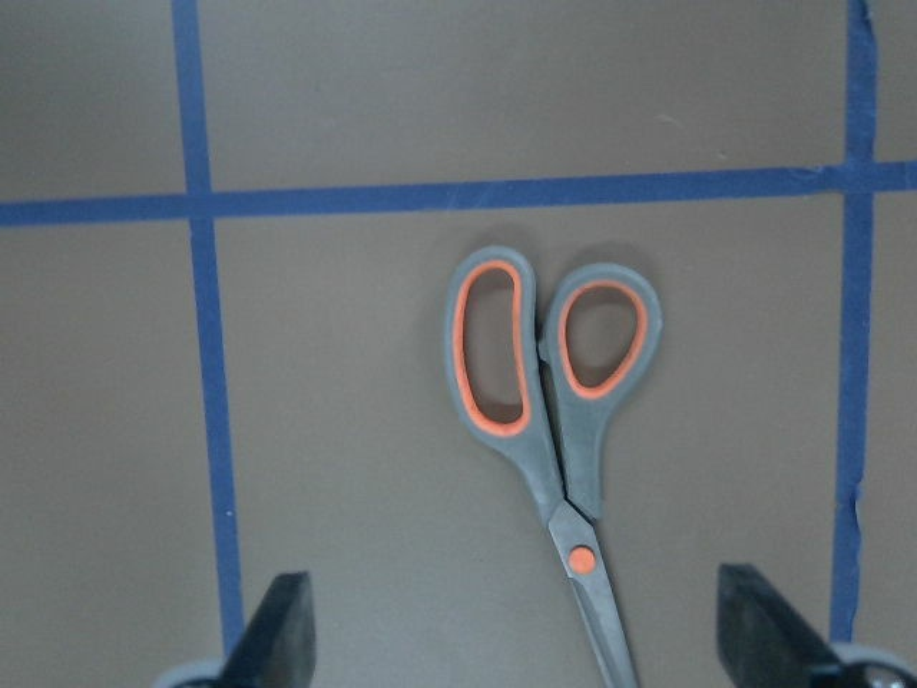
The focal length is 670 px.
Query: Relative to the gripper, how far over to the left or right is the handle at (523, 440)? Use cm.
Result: Right: 1.1 cm.
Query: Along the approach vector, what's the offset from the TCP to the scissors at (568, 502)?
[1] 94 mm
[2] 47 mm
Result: [1]
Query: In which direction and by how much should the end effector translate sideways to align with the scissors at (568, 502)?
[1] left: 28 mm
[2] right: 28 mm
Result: [2]
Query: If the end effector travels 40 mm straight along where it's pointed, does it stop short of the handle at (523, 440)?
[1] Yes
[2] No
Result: [1]
